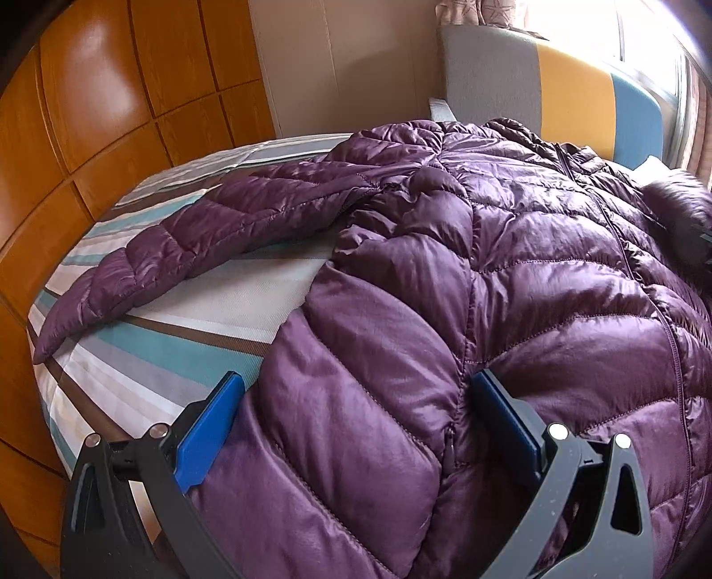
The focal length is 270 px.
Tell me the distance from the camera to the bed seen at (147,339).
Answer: 15 cm
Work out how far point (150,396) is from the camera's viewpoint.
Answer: 12 cm
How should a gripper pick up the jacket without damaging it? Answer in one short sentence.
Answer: Pinch a loose fold of the fabric gently and lift slowly, keeping clear of the zip.
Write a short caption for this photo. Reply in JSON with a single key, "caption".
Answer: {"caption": "A purple quilted jacket spread over a striped sheet, with gripper fingers in front of it"}
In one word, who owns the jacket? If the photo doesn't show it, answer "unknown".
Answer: Unknown
